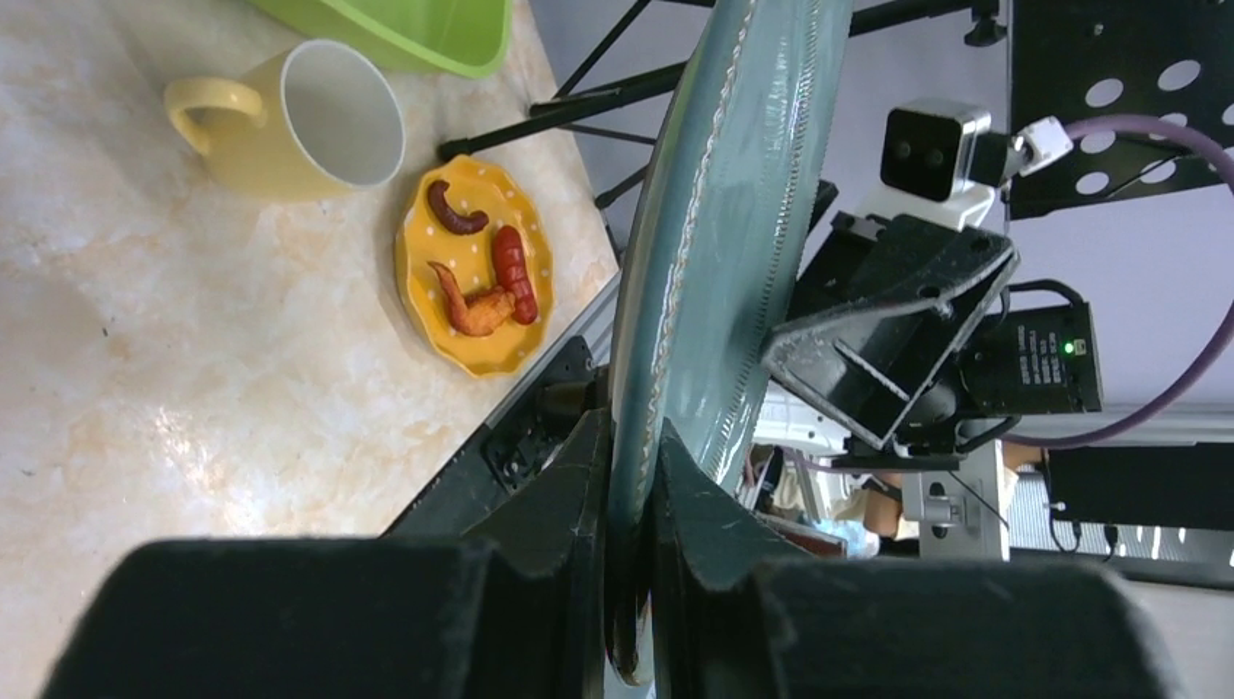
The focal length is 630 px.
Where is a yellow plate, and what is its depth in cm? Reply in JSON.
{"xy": [482, 190], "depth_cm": 57.4}
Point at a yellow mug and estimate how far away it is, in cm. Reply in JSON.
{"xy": [323, 123], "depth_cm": 39.0}
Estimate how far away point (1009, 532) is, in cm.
90.8
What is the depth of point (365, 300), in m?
0.476
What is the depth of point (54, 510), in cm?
30.9
